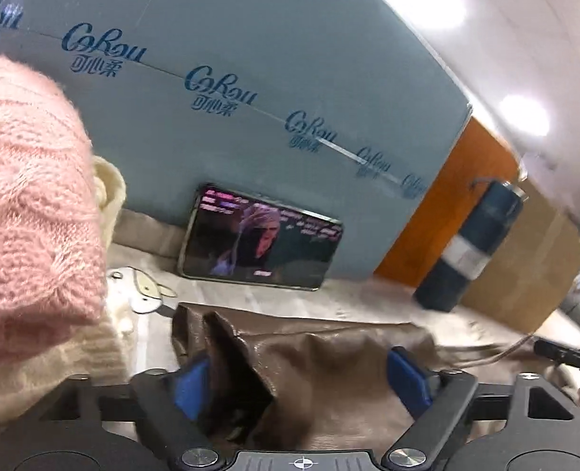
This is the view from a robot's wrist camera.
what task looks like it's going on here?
it looks like the gripper is handling the soft brown item on the table.

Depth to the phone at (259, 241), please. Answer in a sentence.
The camera's distance to the phone at (259, 241) comes out to 29.0 centimetres.

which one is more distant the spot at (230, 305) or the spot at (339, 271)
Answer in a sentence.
Of the pair the spot at (230, 305) and the spot at (339, 271), the one farther out is the spot at (339, 271).

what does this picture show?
a gripper's view of a crumpled brown item on a table, with a phone, a big blue-grey box and some pink and cream fabric around it.

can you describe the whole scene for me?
a gripper with black and blue fingers is up close to a crumpled dark brown item on a light table cover with a cartoon print. behind it a phone with its screen on leans against a big blue-grey box with repeated corou branding, and there's fluffy pink and cream fabric on the left. a dark cylinder with a pale band stands on the right near some orange and tan surfaces.

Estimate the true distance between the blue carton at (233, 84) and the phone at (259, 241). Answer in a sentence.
The blue carton at (233, 84) and the phone at (259, 241) are 12.8 centimetres apart.

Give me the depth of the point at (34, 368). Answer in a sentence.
The point at (34, 368) is at a depth of 8.7 centimetres.

